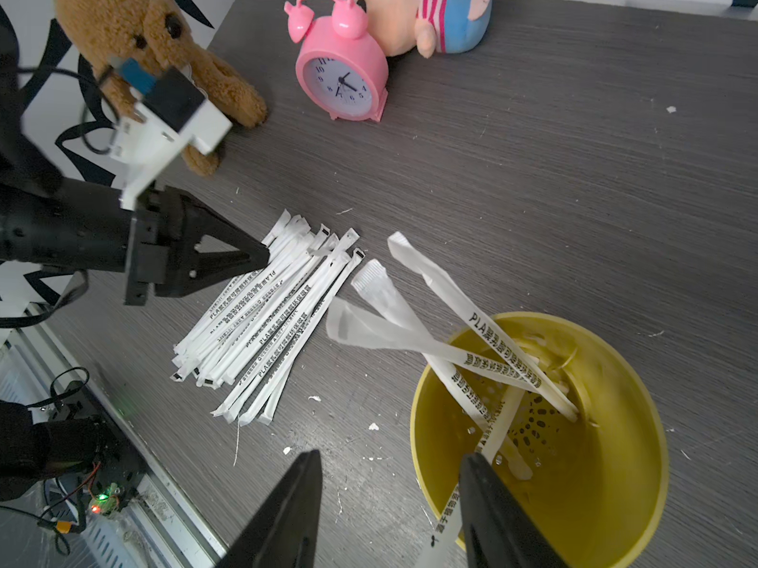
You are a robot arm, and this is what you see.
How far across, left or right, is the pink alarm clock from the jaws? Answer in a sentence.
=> It comes to 64 mm left.
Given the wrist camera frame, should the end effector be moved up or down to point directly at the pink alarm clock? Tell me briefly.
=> In the picture, up.
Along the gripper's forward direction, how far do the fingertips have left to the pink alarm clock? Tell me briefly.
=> 360 mm or so.
